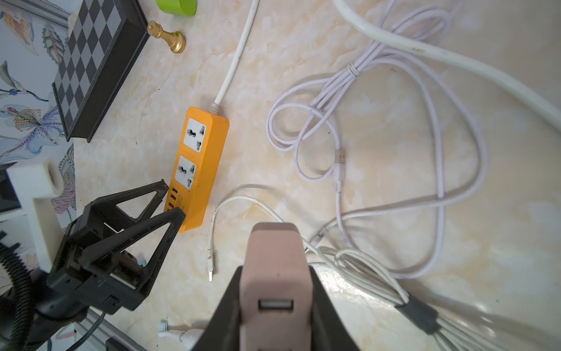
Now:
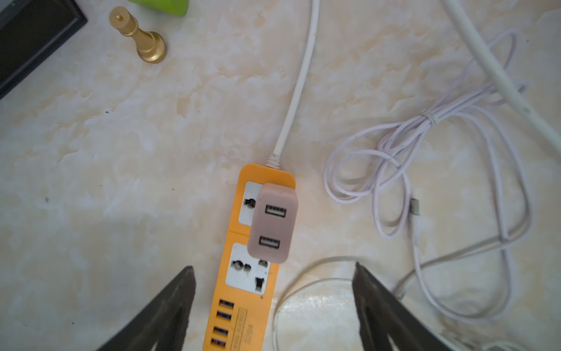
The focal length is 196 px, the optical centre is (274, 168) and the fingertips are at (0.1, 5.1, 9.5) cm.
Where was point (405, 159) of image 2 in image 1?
[327, 109]
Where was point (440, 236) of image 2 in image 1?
[369, 188]
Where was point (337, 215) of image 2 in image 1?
[280, 161]
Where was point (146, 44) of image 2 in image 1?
[170, 41]
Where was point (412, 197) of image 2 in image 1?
[341, 148]
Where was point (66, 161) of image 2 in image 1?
[143, 120]
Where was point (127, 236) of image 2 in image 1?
[166, 166]
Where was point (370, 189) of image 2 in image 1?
[300, 138]
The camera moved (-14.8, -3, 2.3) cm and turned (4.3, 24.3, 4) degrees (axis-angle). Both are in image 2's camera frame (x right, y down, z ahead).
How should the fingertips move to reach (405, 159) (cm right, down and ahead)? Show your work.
Same point in image 1: (327, 109)
Lens distortion: small
Corrected for the turn = (327, 109) rotated by (-4.3, -24.3, -4) degrees = (239, 125)
Parallax in x = 239 - 405 = -166 px
Pixels from centre = 239 - 274 = -35 px
Depth = (focal length · move right - pixels from centre · move ahead) / parallax = (196 · (-14.8) - (-35) · 2.3) / (-166) = (-2900.8 - (-80.5)) / (-166) = -2820.3 / (-166) = 17.0 cm
Right of the camera = (x - centre x) · depth / focal length = (405 - 274) · 17.0 / 196 = 11.4 cm
Down from the camera = (y - centre y) · depth / focal length = (159 - 168) · 17.0 / 196 = -0.8 cm
Offset = (right, down, depth) - fingertips = (11.4, -0.8, 17.0) - (0.1, 5.1, 9.5) = (11.3, -5.9, 7.5) cm
If I closed now, would that point be between the fingertips? no
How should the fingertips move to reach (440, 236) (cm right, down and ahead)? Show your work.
Same point in image 1: (369, 188)
Lens distortion: small
Corrected for the turn = (369, 188) rotated by (-4.3, -24.3, -4) degrees = (281, 197)
Parallax in x = 281 - 440 = -159 px
Pixels from centre = 281 - 274 = 7 px
Depth = (focal length · move right - pixels from centre · move ahead) / parallax = (196 · (-14.8) - 7 · 2.3) / (-159) = (-2900.8 - 16.1) / (-159) = -2916.9 / (-159) = 18.3 cm
Right of the camera ≈ 15.6 cm
Down from the camera ≈ 6.0 cm
Offset = (right, down, depth) - fingertips = (15.6, 6.0, 18.3) - (0.1, 5.1, 9.5) = (15.5, 0.9, 8.8) cm
If I closed now, would that point be between the fingertips? no
